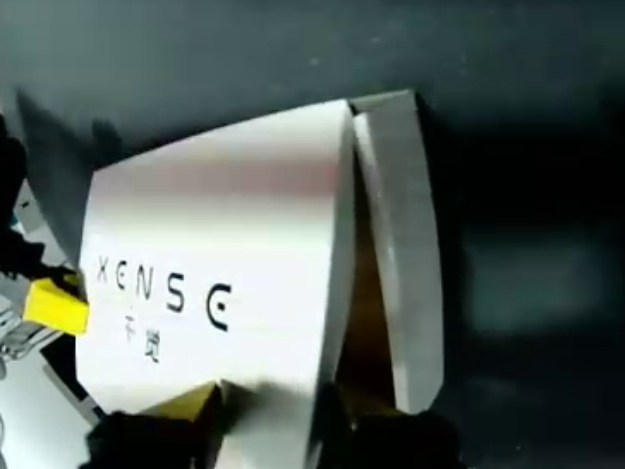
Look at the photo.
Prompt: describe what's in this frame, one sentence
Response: A white box printed with XENSE sits slightly open on a dark surface, with dark gripper fingers at the bottom edge and a yellow block-like piece at the left.

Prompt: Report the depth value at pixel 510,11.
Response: Pixel 510,11 appears at a camera distance of 3.2 in.

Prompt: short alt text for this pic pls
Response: Partly open white XENSE box

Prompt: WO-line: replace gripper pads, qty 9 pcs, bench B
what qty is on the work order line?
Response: The quantity is 9 pcs.

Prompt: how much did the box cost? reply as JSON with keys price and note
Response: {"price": null, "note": "can't tell the price from the photo"}

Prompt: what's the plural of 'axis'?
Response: axes

